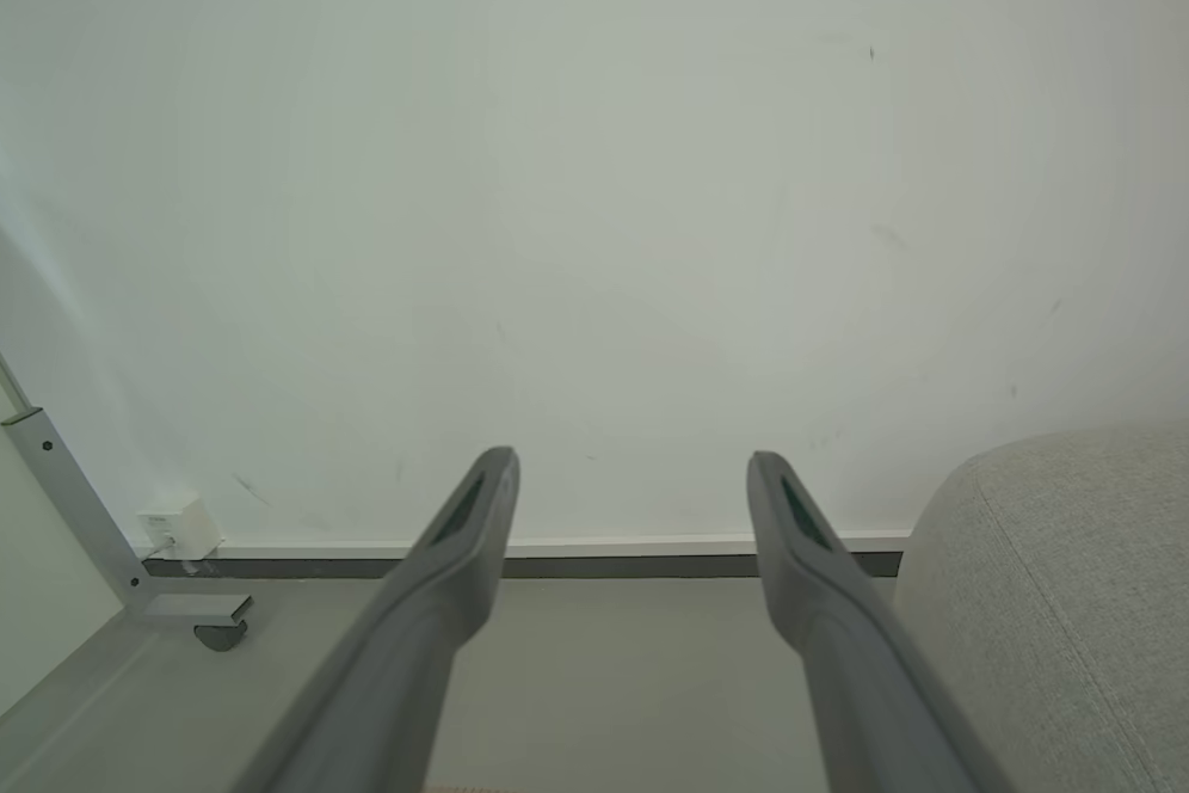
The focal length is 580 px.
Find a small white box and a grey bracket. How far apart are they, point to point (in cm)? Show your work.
Small white box: pixel (182, 528), depth ≈ 87.7 cm
Grey bracket: pixel (904, 755), depth ≈ 5.9 cm
Gap in the image plane ≈ 73.8 cm
Depth gap = 87.7 - 5.9 = 81.8 cm
Total distance = √(gap in the image plane² + depth gap²) = √(73.8² + 81.8²) = 110.2 cm
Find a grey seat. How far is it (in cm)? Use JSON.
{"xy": [1152, 578], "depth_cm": 27.3}
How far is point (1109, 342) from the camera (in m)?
0.577
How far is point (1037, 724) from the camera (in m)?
0.269
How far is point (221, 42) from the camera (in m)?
0.574
